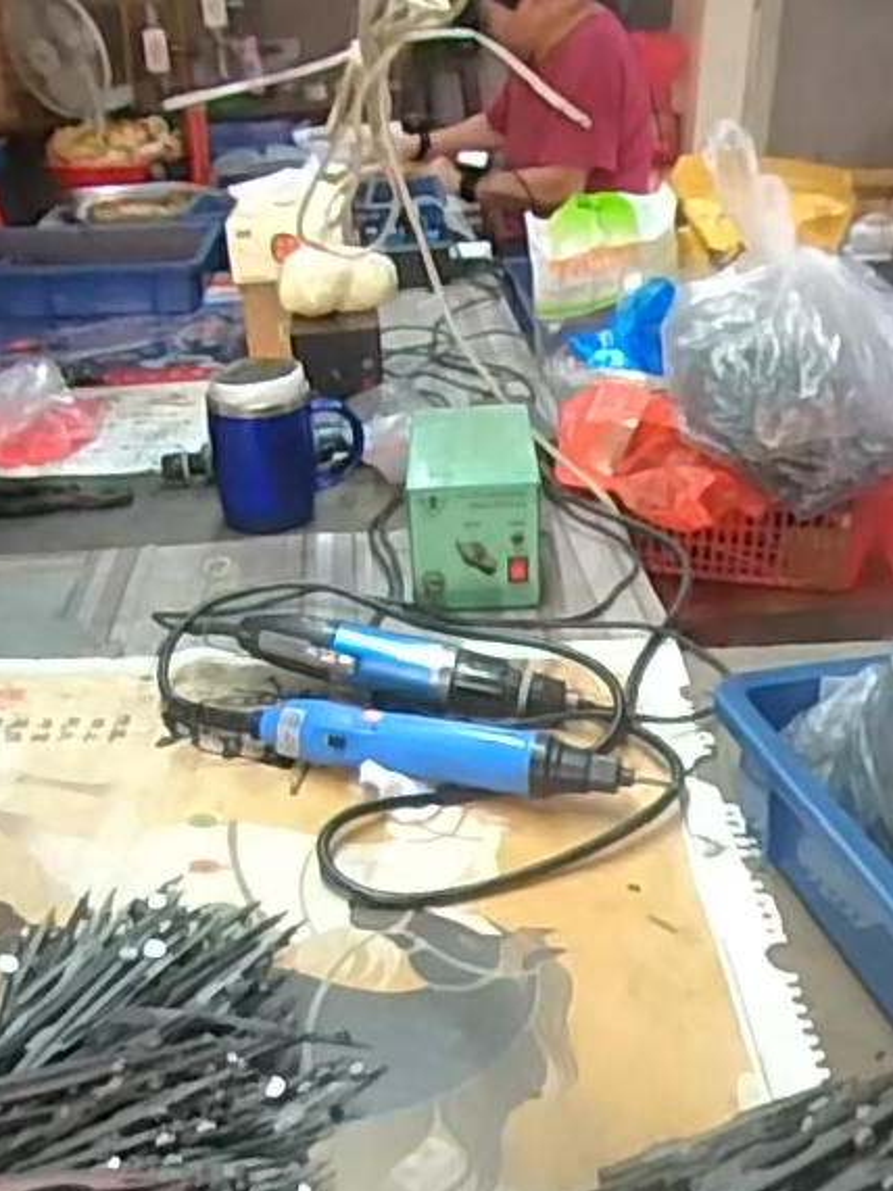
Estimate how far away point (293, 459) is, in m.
0.905
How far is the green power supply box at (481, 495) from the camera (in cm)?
84.4
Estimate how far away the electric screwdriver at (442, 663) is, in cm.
70.4
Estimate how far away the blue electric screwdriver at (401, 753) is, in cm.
65.6
